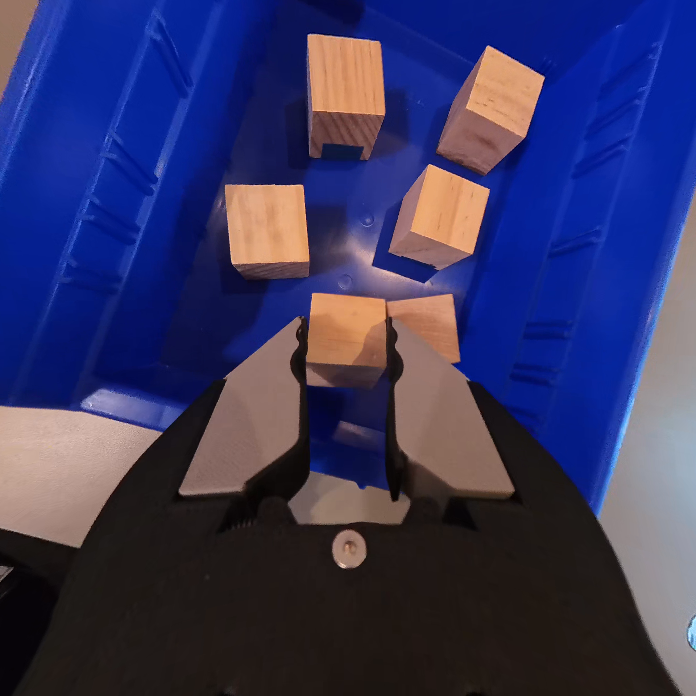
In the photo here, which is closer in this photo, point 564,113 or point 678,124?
point 678,124

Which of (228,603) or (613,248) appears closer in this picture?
(228,603)

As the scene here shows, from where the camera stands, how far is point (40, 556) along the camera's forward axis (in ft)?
0.947

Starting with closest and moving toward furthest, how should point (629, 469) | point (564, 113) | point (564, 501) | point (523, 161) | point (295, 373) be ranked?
point (564, 501) → point (295, 373) → point (564, 113) → point (523, 161) → point (629, 469)

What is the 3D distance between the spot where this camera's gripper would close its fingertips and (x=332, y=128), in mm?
108

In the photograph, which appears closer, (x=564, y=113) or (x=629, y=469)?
(x=564, y=113)

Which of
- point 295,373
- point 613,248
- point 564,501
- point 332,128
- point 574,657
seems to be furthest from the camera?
point 332,128

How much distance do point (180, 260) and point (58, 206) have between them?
7.0cm

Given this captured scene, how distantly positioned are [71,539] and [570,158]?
363 mm

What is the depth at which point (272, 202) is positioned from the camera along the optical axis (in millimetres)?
147

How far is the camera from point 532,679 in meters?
0.037

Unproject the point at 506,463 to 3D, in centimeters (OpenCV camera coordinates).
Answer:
(3.7, 2.7, 6.8)

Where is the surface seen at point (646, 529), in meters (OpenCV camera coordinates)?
(0.242, 0.147, 0.236)

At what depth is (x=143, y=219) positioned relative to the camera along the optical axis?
0.128 m

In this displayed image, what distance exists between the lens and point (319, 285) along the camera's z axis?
0.190 m

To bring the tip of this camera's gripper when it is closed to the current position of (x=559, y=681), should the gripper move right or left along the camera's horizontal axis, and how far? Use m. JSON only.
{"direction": "right", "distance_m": 0.027}

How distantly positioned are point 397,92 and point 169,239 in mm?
177

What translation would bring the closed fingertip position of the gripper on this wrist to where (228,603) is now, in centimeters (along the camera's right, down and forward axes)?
(-1.7, 5.2, -10.9)

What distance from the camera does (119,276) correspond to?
0.412ft

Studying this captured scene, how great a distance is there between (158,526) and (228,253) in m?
0.159

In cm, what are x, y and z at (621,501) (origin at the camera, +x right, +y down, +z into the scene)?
(21.7, 12.2, 23.2)

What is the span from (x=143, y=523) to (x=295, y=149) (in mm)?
206

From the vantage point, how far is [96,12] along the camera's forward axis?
8.6 centimetres

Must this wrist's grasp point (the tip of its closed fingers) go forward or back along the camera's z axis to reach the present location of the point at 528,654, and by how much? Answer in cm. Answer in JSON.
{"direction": "back", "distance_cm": 11.3}

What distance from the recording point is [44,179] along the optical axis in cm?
8.7

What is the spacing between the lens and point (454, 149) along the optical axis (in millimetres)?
192

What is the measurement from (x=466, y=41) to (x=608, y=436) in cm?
25.1
